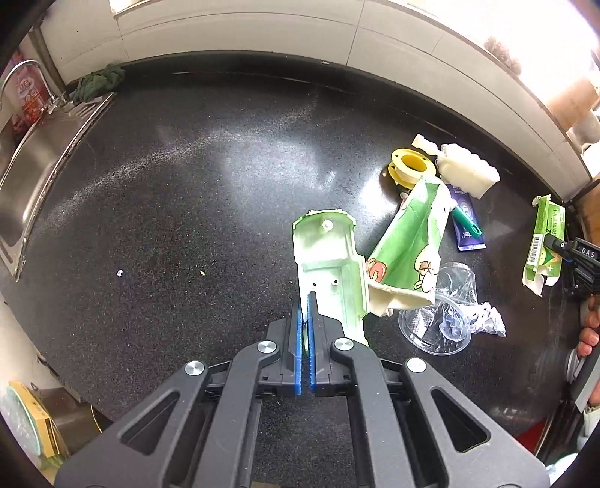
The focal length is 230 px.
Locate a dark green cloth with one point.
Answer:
[99,80]

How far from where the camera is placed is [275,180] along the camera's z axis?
0.236 m

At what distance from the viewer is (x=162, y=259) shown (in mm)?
195

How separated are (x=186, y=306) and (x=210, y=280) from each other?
34 mm

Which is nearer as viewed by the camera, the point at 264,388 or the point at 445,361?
the point at 264,388

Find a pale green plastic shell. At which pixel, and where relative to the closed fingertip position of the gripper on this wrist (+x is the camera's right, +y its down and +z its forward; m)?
(326, 259), offset (0.015, -0.027, -0.004)

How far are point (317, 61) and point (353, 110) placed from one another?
10.4 cm

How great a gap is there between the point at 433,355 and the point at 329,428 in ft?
0.412

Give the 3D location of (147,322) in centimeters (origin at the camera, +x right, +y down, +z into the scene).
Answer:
(-14.3, 7.3, 17.3)

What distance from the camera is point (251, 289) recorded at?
197 millimetres

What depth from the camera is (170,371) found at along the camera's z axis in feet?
0.530

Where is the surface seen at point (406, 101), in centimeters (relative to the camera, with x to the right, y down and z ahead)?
(17.4, -23.5, 29.7)

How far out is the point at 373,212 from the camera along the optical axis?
236 mm

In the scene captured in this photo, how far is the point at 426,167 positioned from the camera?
23.4 centimetres

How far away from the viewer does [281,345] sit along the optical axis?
0.275 ft

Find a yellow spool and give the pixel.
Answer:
(411, 165)

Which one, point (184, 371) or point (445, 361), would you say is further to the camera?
point (445, 361)

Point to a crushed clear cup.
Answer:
(444, 319)

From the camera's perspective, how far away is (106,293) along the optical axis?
174 millimetres

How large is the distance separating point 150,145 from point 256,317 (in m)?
0.256

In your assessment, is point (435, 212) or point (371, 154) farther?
point (371, 154)

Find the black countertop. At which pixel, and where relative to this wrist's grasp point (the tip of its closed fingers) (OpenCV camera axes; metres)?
(180,195), offset (-0.127, -0.087, 0.089)

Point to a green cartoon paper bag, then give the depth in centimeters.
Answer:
(409,244), 17.8 centimeters
